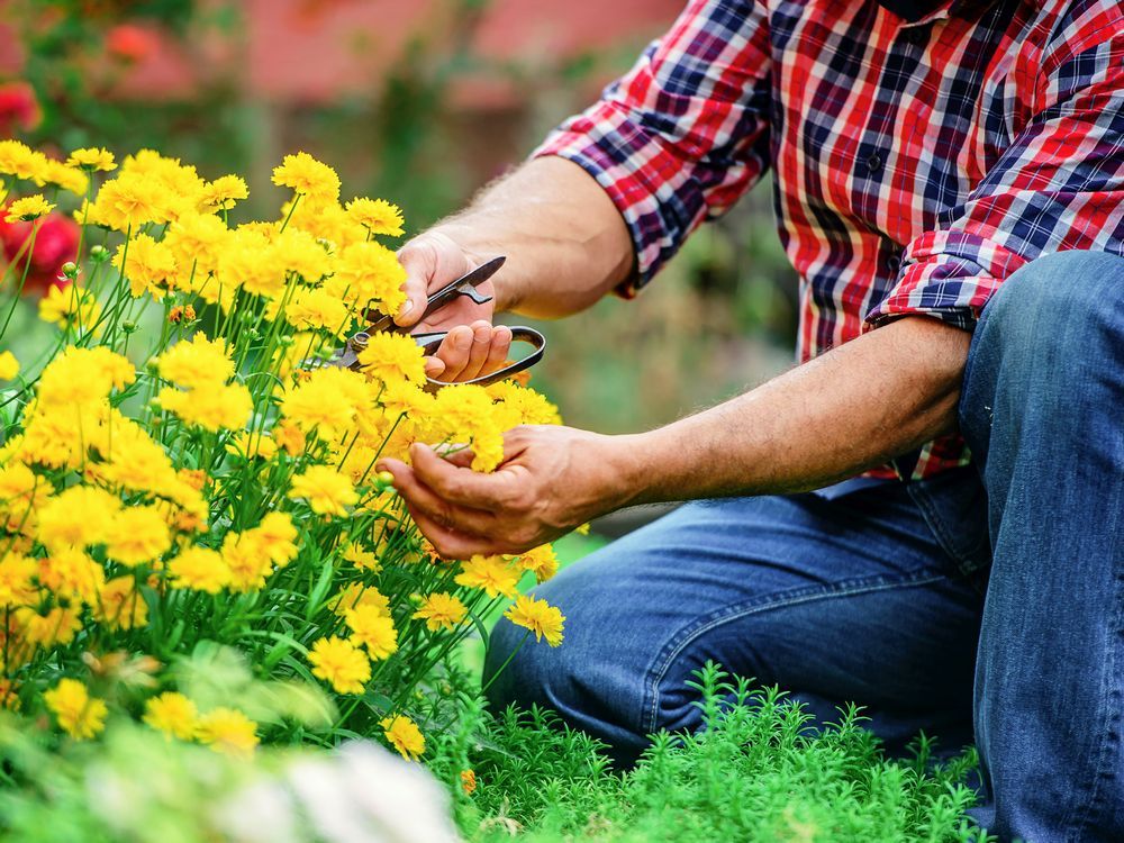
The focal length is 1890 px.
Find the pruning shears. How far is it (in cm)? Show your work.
Position in the image: (438, 336)
Edges: (324, 363), (537, 332)
Size in the image = √((537 − 324)² + (363 − 332)²) = 215 px
Actual size ≈ 15.5 cm
Distance from the camera = focal length × actual size ÷ size in the image = 1890 × 15.5 ÷ 215 = 136.3 cm
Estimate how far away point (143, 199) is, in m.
1.18
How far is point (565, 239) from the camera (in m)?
1.58
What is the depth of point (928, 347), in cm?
130.5
